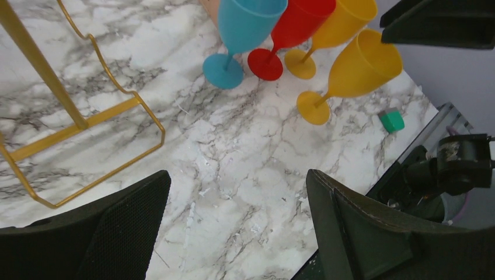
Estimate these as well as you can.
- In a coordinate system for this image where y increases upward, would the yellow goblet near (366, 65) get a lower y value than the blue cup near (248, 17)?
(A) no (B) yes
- (B)
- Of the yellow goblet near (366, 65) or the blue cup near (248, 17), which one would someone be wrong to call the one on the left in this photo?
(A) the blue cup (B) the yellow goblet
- (B)
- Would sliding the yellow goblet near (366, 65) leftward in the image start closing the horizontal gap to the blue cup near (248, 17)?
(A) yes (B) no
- (A)
